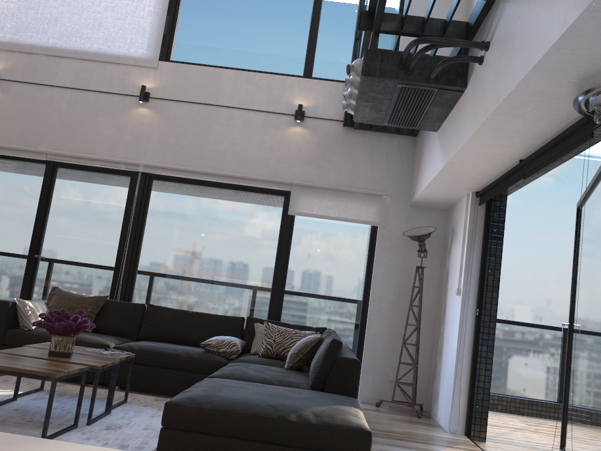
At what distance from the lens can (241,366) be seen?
4216 millimetres

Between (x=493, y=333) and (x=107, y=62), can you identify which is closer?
(x=493, y=333)

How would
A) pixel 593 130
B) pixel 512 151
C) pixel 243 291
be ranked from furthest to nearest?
pixel 243 291 > pixel 512 151 > pixel 593 130

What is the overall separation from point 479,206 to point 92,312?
3.64 meters

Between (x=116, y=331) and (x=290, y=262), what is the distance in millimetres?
1850

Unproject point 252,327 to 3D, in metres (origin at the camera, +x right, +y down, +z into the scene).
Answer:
(-0.45, 0.96, 5.47)

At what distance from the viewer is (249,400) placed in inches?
113

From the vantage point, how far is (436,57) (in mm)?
3972

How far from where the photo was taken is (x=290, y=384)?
381cm

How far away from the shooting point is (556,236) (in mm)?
40297

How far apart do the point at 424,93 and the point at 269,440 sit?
2591mm

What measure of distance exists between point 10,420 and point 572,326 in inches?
161

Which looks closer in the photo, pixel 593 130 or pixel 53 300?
pixel 593 130

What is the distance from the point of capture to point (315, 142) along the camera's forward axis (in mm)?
6216

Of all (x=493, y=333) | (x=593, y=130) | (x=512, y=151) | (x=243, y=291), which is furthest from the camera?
(x=243, y=291)

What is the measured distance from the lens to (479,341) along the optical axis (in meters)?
4.90

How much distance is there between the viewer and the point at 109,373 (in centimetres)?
473

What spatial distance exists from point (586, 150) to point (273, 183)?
10.5 ft

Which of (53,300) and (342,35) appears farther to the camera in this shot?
(342,35)

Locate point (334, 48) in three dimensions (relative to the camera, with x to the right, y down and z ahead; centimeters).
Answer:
(37, -196, 643)

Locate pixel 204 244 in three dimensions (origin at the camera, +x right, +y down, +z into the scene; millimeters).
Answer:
(-1021, 202, 6183)

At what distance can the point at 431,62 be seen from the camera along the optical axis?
13.0ft

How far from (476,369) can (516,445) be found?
2.33ft
